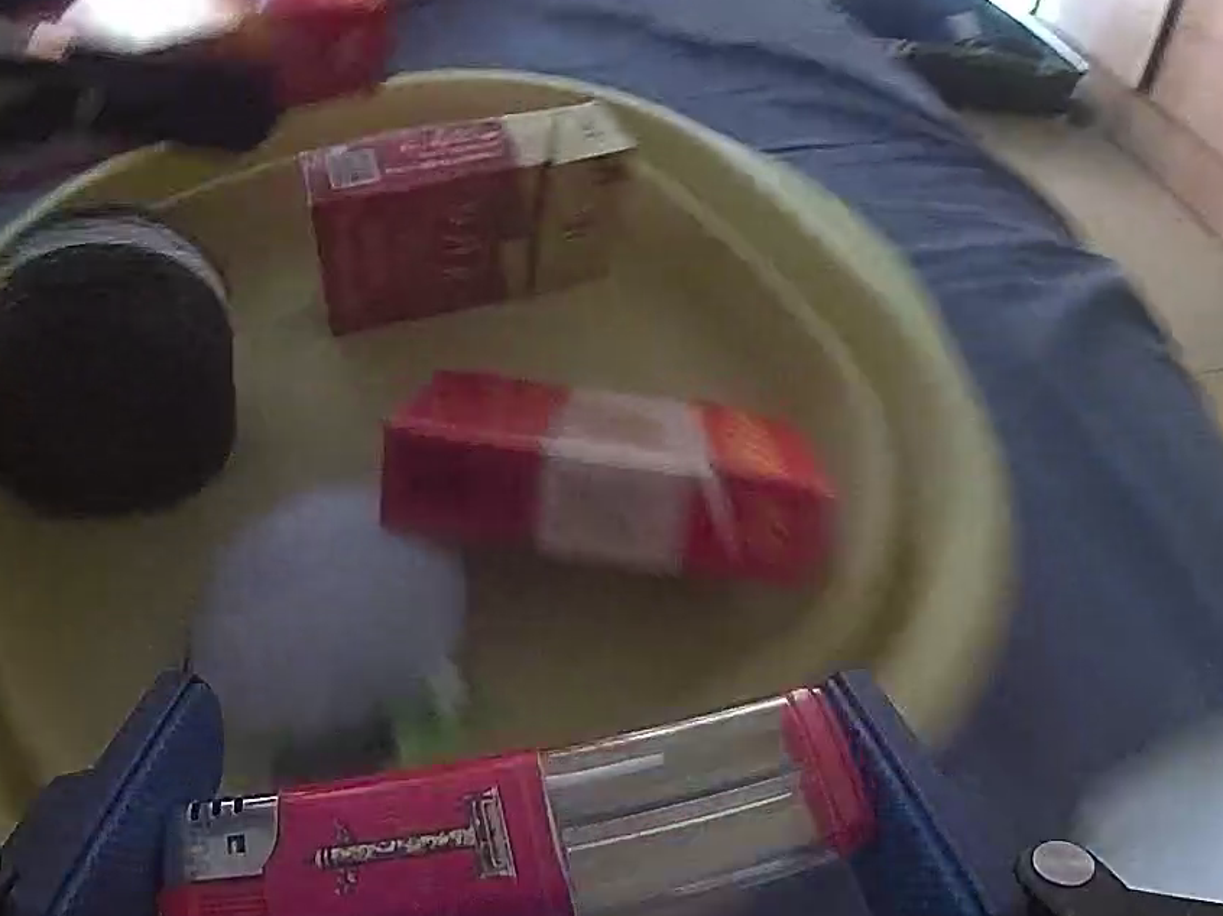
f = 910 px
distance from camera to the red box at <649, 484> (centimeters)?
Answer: Approximately 20.8cm.
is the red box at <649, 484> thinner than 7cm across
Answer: Yes
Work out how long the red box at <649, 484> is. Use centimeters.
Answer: Probably 11.1cm.
